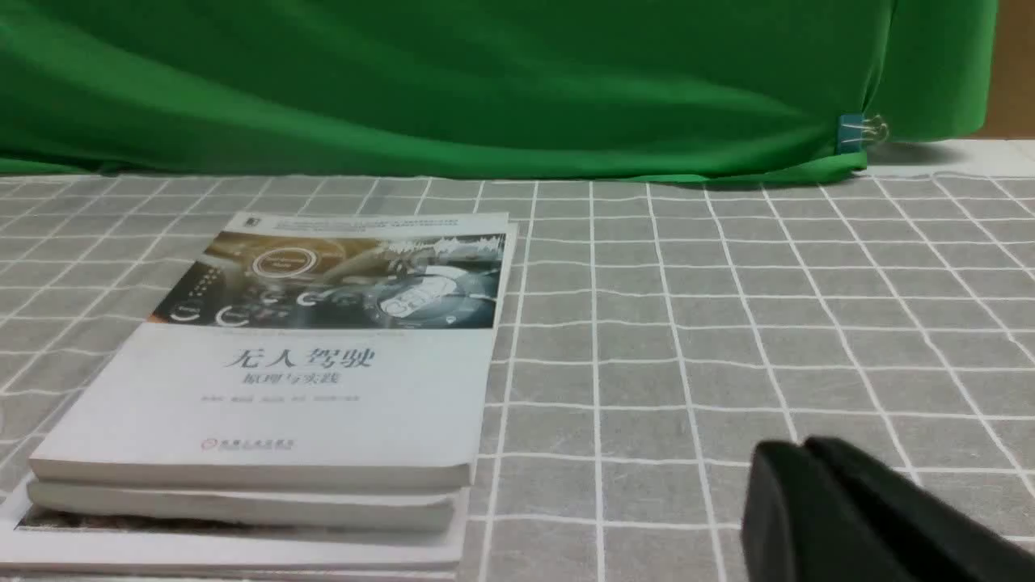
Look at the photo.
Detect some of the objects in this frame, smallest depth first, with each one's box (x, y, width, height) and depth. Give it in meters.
- white paperback book: [27, 480, 432, 51], 0.098 m
- white paperback book: [0, 478, 468, 103], 0.320 m
- white paperback book: [30, 213, 487, 279], 0.385 m
- blue binder clip: [835, 114, 54, 40], 0.605 m
- green cloth: [0, 0, 906, 182], 0.611 m

